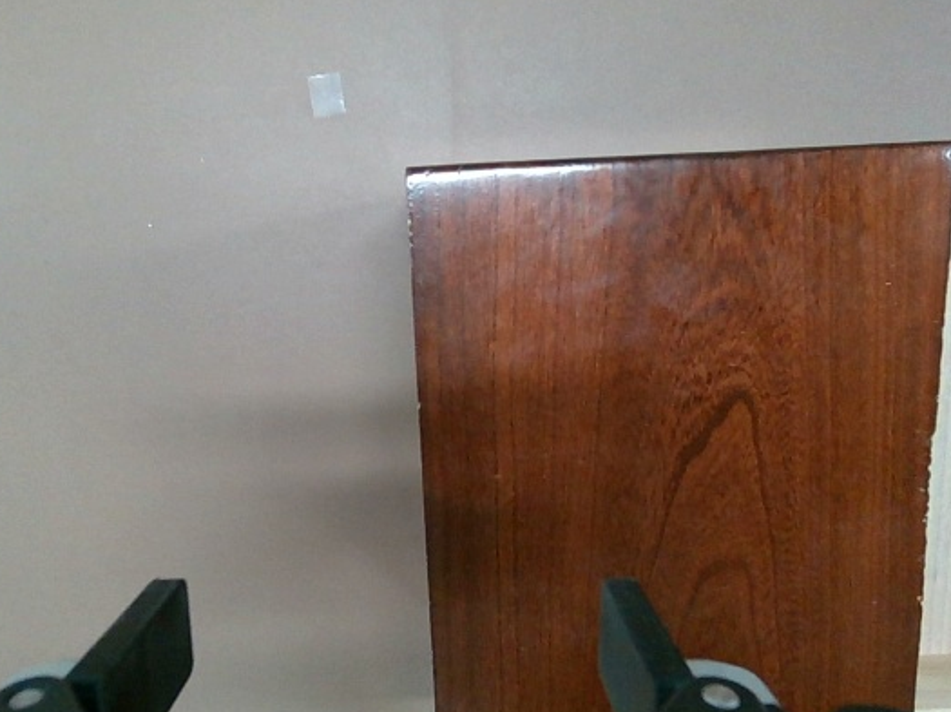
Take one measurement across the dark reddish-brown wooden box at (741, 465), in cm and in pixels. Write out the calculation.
Physical size ≈ 25.2 cm
Opposite edges: (422, 481), (929, 457)
Size in the image = √((929 − 422)² + (481 − 457)²) = 508 px
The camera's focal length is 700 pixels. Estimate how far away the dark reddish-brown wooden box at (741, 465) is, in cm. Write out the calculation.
Distance = focal length × physical size ÷ size in the image = 700 × 25.2 ÷ 508 = 34.7 cm
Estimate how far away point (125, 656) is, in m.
0.123
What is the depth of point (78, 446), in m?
0.567
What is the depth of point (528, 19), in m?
0.509
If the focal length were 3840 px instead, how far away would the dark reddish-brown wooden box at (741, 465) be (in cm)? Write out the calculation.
Distance = focal length × physical size ÷ size in the image = 3840 × 25.2 ÷ 508 = 190.5 cm
